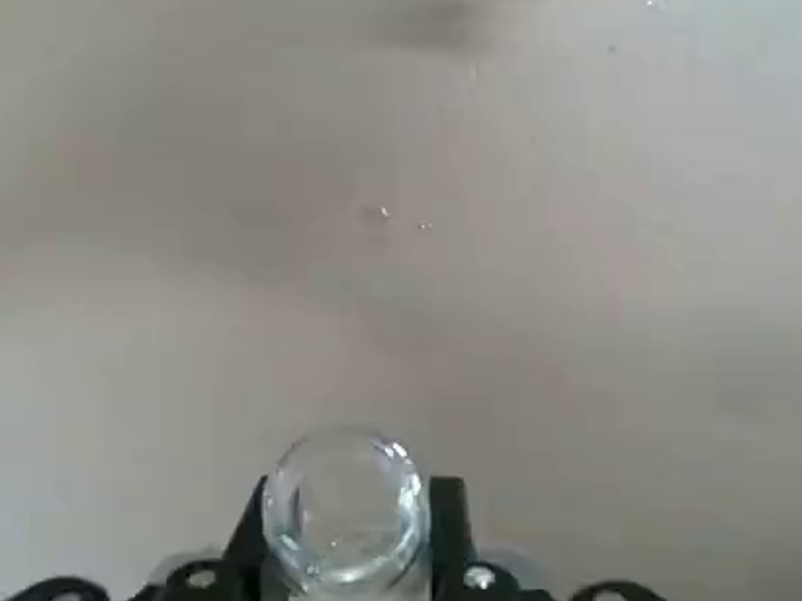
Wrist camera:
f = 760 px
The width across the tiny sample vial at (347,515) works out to 29 mm.
